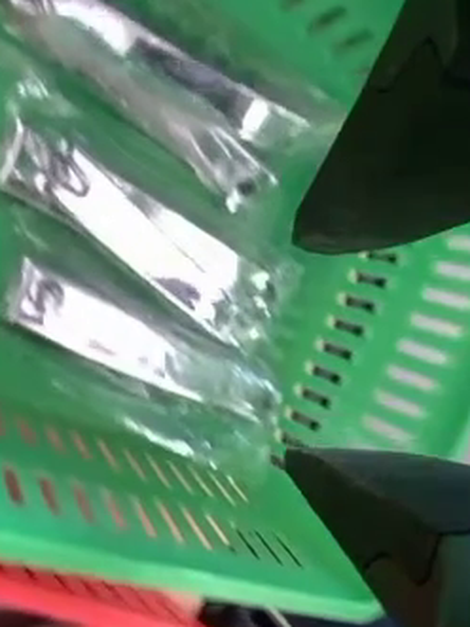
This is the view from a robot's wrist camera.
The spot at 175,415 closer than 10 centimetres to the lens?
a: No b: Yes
a
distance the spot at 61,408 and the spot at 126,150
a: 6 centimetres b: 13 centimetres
a
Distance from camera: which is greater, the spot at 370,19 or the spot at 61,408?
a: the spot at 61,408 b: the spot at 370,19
a
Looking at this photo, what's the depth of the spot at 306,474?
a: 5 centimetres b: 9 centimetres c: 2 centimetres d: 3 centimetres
b
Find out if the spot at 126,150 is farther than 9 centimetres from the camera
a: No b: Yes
b
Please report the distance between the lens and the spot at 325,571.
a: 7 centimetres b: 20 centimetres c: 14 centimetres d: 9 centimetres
c
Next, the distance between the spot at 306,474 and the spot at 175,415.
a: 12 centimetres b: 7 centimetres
b
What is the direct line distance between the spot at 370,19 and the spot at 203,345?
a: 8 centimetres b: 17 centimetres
a
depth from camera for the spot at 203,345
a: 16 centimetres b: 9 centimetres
a
